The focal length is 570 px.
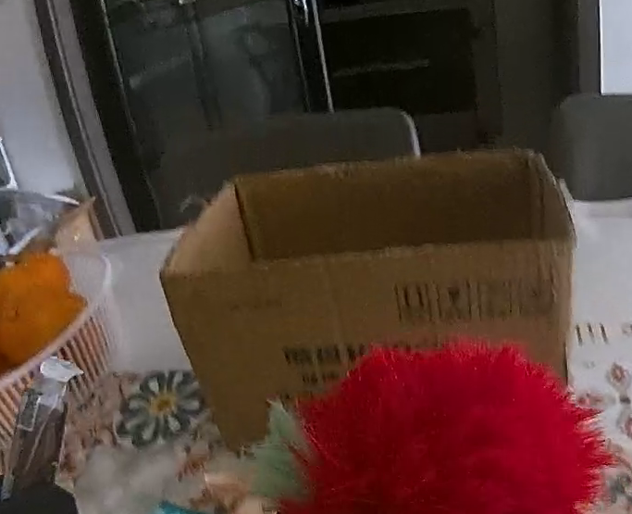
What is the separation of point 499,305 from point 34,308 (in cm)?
37.3

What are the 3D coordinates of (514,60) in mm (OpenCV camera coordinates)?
(553, -595, 1543)

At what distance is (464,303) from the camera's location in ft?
0.951

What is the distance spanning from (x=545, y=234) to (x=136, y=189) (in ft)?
5.707

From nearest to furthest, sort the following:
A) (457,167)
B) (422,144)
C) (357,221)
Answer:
(457,167) < (357,221) < (422,144)

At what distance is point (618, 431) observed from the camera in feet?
1.092

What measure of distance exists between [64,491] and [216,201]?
0.286m

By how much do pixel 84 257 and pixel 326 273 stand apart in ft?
1.377

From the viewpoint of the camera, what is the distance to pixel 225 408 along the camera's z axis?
1.209 feet

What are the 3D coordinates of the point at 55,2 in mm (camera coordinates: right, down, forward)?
(-842, -814, 1538)

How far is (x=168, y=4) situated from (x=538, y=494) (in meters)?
1.774

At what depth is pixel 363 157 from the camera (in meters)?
0.714

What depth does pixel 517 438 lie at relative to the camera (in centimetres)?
8.6

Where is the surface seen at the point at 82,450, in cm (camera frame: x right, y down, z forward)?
(-20.5, 15.4, 43.9)

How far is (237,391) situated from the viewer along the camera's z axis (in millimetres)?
357

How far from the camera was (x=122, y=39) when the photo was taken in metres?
1.664

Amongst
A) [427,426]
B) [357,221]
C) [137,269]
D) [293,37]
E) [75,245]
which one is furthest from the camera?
[75,245]

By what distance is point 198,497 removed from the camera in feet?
1.211

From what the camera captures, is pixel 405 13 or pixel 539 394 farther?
pixel 405 13

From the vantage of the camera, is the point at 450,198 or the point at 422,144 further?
the point at 422,144

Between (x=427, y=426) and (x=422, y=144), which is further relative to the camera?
(x=422, y=144)

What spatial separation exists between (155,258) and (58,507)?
612 mm

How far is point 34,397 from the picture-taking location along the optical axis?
0.501 feet
